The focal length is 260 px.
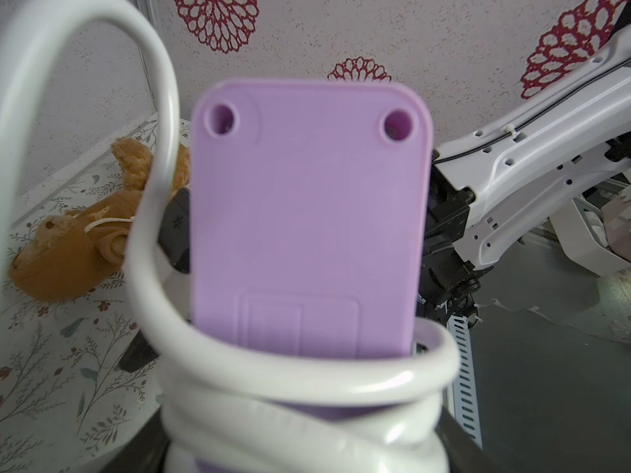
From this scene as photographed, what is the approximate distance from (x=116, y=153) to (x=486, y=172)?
595mm

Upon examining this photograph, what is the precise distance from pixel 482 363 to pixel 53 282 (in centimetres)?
67.1

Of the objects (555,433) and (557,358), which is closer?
(555,433)

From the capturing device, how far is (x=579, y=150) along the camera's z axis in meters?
0.22

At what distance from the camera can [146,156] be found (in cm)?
48.3

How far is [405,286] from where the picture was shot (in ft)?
0.19

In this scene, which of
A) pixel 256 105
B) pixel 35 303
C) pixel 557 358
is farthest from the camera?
pixel 557 358

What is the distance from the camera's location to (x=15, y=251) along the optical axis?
42.4 centimetres

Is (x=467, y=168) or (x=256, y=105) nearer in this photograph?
(x=256, y=105)

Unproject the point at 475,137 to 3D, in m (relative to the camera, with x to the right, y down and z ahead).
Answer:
(0.131, -0.077, 0.222)

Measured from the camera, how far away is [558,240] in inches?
27.59

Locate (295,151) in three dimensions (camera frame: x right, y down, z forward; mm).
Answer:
(-4, -17, 54)

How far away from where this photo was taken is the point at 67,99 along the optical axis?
0.49 metres

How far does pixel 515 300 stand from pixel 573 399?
167 millimetres

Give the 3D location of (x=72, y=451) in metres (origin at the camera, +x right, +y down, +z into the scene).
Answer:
(-0.291, 0.242, 0.307)

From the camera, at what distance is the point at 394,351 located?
2.38 inches

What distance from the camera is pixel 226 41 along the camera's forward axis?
0.61m

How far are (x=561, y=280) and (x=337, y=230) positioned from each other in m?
0.80

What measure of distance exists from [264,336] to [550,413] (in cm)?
60.8

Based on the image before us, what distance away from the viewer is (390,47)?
1.746 ft

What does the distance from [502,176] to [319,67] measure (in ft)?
1.69

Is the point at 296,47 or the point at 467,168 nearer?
the point at 467,168

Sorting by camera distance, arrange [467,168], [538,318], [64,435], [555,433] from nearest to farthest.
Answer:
[467,168] → [64,435] → [555,433] → [538,318]
